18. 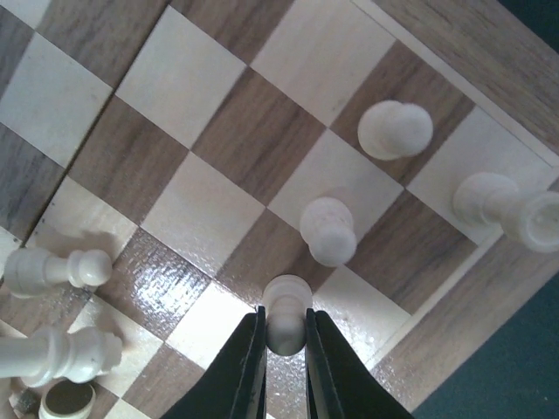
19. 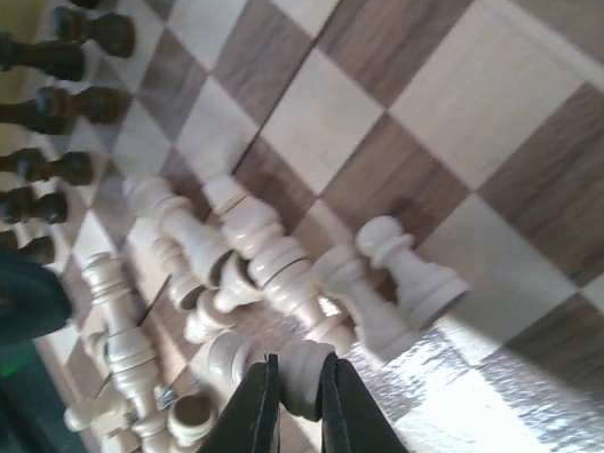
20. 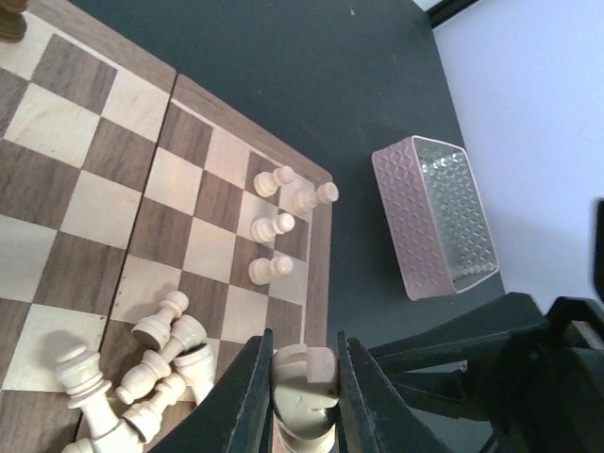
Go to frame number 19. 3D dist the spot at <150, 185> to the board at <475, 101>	4 inches.
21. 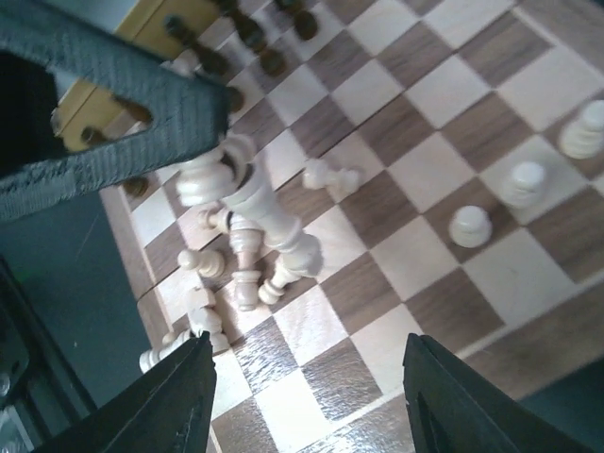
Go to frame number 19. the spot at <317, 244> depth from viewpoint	5 inches.
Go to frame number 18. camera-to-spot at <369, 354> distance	5 inches.
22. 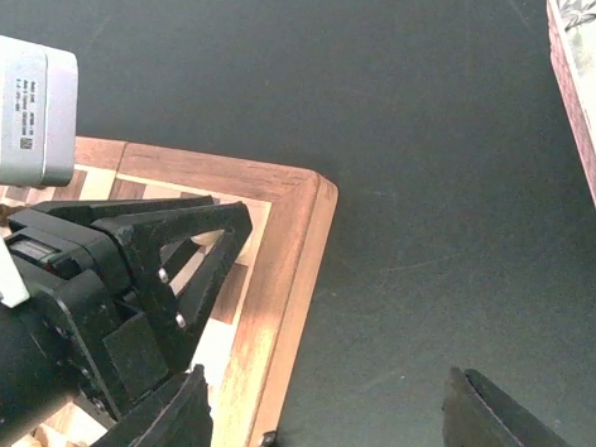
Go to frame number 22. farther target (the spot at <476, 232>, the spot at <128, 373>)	The spot at <476, 232>.
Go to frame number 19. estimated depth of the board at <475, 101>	4 inches.
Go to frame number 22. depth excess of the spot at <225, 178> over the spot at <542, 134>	2 inches.
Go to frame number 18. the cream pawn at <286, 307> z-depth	4 inches.
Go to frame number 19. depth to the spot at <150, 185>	6 inches.
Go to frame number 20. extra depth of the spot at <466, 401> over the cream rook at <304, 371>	4 inches.
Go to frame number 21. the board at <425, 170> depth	7 inches.
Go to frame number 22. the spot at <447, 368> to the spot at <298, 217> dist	4 inches.
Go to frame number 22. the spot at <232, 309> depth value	10 inches.
